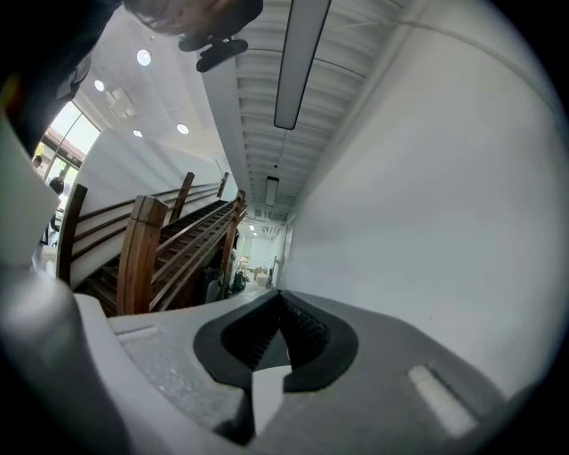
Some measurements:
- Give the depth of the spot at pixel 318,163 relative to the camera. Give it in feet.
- Its depth is about 6.0 feet.
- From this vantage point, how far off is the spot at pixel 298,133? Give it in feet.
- Approximately 4.8 feet.
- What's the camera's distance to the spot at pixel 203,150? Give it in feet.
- Maybe 8.9 feet.
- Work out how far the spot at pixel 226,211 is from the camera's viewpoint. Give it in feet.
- Close to 9.2 feet.
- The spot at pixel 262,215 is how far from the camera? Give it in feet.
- The camera is 12.7 feet from the spot at pixel 262,215.
